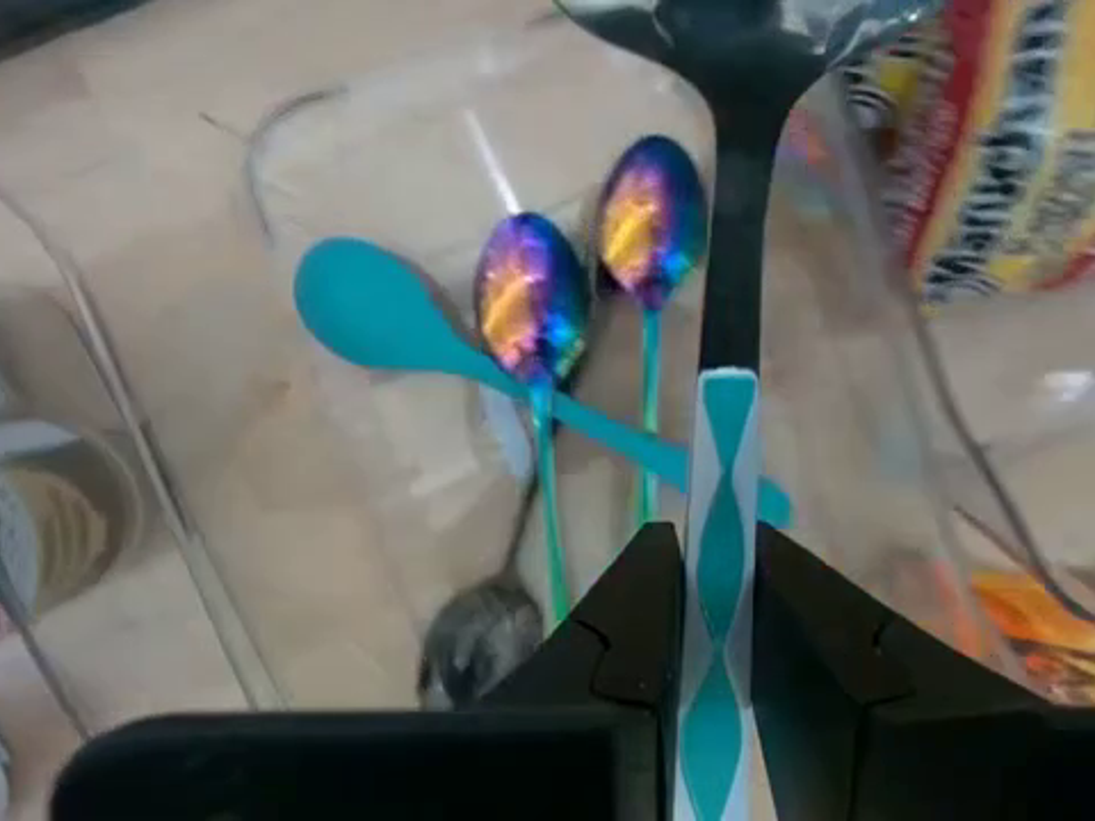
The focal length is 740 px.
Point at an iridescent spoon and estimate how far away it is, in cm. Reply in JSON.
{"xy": [653, 197], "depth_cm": 22.1}
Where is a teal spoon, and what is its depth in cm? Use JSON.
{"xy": [375, 318], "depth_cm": 22.4}
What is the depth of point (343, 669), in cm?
25.4
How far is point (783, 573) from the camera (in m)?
0.086
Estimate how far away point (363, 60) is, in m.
0.229
